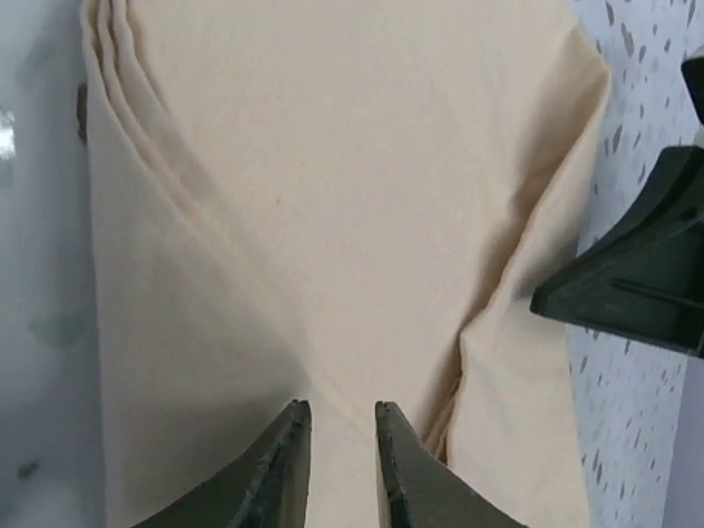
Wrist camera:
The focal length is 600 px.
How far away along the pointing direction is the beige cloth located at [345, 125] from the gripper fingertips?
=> That'd be 8.2 centimeters.
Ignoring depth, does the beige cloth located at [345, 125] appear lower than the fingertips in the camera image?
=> No.
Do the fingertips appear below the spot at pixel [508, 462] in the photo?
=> No.
